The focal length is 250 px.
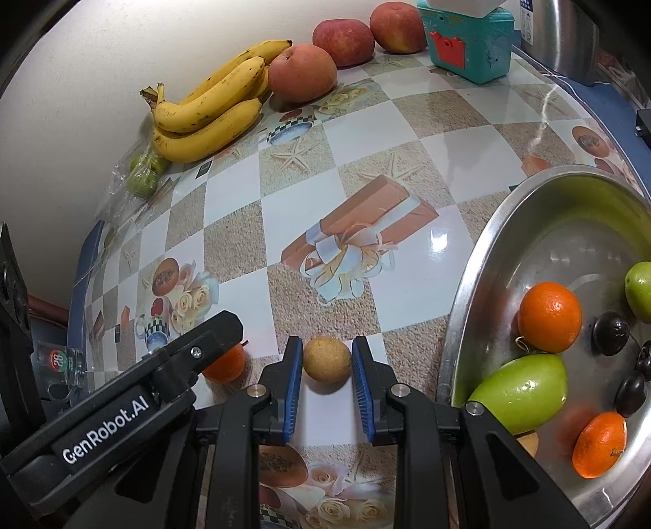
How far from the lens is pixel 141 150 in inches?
12.48

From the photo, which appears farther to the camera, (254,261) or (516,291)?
(254,261)

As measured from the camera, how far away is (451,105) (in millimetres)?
155

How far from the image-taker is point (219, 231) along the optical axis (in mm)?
204

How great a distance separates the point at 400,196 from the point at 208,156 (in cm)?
24.4

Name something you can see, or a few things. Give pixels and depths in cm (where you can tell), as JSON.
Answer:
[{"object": "glass", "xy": [61, 362]}, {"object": "small tan round fruit", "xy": [326, 359], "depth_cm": 11.9}, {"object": "steel bowl", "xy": [464, 301], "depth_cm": 9.3}]

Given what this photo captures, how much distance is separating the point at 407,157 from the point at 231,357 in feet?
0.587

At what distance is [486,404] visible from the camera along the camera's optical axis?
79 millimetres

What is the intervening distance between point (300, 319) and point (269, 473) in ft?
0.374

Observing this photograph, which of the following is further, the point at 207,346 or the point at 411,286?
the point at 411,286

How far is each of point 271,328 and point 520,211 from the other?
0.164 meters

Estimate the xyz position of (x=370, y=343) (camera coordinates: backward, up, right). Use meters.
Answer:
(-0.135, -0.035, 0.026)

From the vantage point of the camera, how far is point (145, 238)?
26.5 cm

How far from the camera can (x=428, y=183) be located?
145 millimetres

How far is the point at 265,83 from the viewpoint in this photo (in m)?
0.224

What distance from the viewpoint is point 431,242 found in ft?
0.446

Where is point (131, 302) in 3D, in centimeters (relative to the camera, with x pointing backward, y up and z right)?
(-24.6, -2.9, -24.4)

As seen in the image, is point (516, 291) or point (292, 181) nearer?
point (516, 291)
